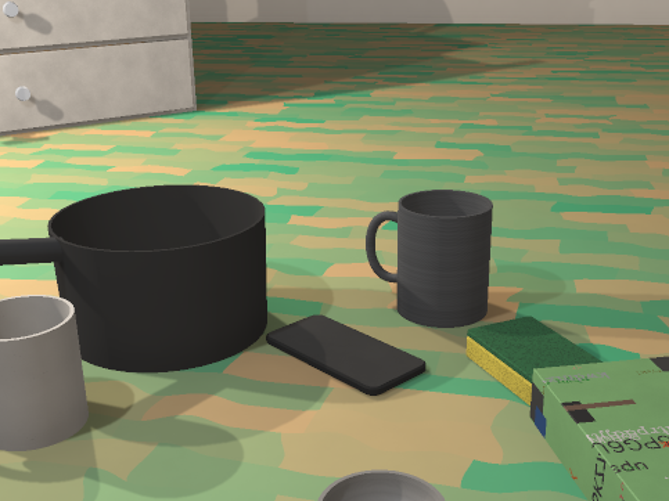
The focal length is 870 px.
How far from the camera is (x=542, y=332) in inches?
30.02

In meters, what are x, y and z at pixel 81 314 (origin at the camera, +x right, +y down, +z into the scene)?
(-0.224, 0.057, 0.762)

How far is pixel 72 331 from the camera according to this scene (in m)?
0.66

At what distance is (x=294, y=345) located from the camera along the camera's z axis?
2.588 ft

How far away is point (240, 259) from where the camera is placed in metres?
0.77

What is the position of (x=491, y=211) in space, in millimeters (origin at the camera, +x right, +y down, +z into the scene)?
(148, -37, 823)

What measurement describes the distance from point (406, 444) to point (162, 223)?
1.294 ft

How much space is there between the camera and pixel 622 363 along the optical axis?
672 mm

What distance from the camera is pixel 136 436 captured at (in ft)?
2.18

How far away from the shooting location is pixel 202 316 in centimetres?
75.4

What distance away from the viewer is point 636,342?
0.80 meters

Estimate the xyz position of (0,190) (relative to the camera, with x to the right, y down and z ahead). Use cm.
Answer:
(-50.5, -9.1, 130.6)

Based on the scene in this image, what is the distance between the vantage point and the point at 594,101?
6.125ft
